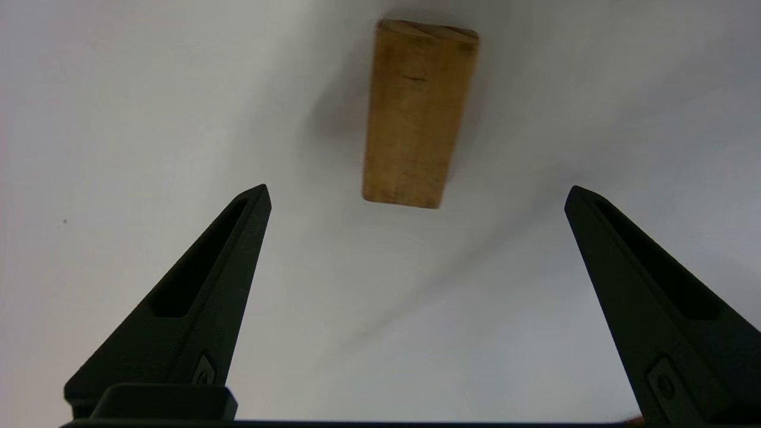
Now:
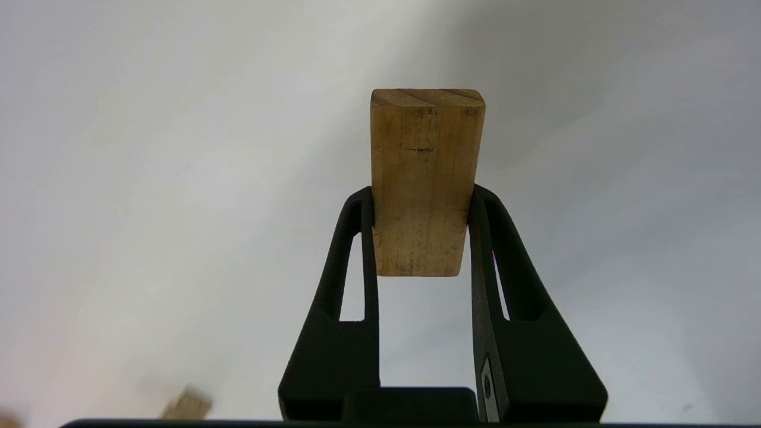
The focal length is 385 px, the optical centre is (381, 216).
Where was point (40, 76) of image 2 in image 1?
out of view
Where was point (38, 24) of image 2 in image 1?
out of view
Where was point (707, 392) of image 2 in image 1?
hidden
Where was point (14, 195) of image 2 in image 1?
out of view
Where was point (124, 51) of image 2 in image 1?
out of view
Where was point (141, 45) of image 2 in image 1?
out of view
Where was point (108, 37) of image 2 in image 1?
out of view
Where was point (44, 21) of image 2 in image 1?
out of view
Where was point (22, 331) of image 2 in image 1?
out of view
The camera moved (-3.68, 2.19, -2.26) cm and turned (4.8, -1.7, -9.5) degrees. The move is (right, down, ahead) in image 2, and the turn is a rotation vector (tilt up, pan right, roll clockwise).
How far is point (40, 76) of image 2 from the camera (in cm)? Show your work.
Match in image 1: out of view, so can't triangulate
Depth by eye ~ 25.5 cm
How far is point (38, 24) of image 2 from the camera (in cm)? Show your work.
Match in image 1: out of view, so can't triangulate
Depth by eye ~ 23.6 cm
